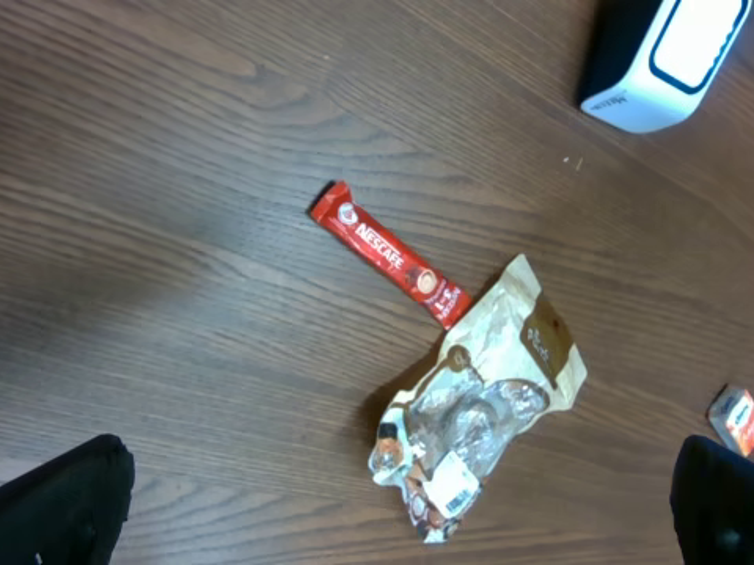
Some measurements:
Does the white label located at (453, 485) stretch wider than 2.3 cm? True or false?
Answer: True
